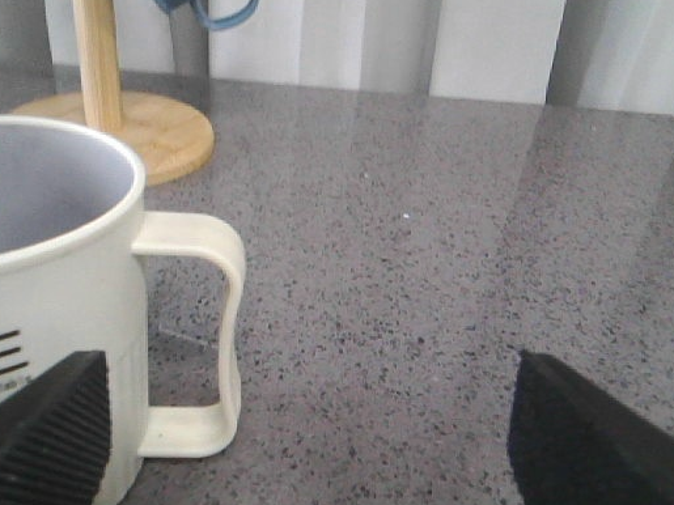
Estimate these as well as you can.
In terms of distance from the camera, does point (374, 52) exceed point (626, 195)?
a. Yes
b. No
a
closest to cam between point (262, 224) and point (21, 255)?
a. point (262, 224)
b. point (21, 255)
b
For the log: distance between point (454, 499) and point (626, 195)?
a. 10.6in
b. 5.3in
a
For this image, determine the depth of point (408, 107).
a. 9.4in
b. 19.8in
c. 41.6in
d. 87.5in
b
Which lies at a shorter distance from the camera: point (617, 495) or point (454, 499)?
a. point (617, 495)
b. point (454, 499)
a
